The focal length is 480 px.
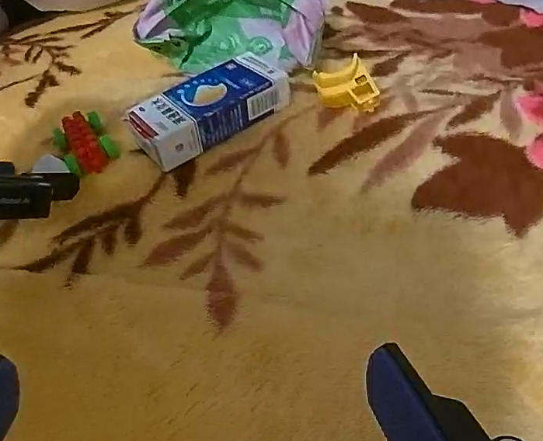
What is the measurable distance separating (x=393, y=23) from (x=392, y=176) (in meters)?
0.238

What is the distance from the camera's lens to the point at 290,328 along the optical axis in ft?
0.720

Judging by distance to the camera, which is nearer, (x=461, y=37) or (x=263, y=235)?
(x=263, y=235)

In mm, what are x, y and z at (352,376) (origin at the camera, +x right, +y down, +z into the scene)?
(36, 65, 193)

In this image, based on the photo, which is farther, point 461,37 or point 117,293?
point 461,37

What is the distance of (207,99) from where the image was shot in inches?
13.10

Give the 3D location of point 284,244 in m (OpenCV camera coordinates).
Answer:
(0.008, 0.014, 0.282)

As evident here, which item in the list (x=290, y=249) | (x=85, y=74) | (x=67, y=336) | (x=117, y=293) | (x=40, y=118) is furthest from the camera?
(x=85, y=74)

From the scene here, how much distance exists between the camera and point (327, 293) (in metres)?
0.248

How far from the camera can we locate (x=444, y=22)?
0.452m

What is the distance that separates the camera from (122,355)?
211 mm

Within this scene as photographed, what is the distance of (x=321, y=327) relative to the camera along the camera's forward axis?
0.722 ft

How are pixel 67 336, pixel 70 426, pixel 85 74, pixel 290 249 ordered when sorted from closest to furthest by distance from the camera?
pixel 70 426, pixel 67 336, pixel 290 249, pixel 85 74

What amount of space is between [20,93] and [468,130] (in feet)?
1.397

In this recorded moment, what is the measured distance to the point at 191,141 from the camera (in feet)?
1.069

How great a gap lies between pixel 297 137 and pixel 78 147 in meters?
0.161

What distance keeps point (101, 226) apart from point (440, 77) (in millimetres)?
300

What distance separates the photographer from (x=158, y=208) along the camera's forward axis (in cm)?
31.2

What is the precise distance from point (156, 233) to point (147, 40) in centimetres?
18.3

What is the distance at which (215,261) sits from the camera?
278mm

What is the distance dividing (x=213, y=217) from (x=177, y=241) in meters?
0.029

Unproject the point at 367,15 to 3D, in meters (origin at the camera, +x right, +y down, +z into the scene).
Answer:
(0.109, -0.219, 0.476)

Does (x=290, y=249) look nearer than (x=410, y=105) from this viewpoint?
Yes
